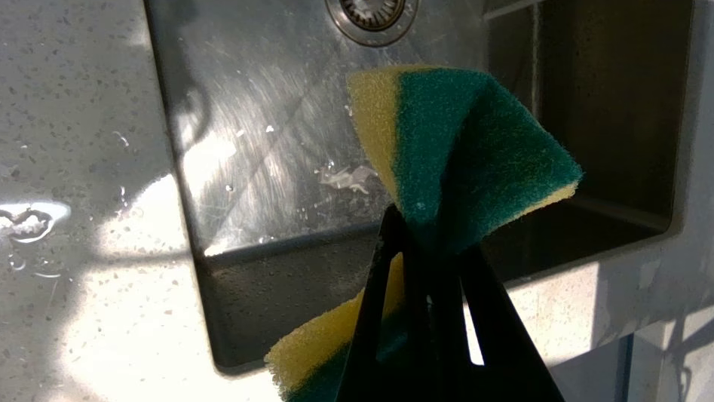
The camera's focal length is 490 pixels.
Question: How far away from the viewer does the green-and-yellow sponge at (458,145) sit? Answer in inches.
Answer: 4 inches

Question: Nearer to camera: the spot at pixel (302,278), or the spot at pixel (518,204)?
Answer: the spot at pixel (518,204)

Question: Measure how far the spot at pixel (641,271) and the green-and-yellow sponge at (458,145) are from each other. Answer in inches.
Answer: 19 inches

Question: Can you tell how far the spot at pixel (53,22) is from the camera? Answer in inches.
Answer: 11 inches

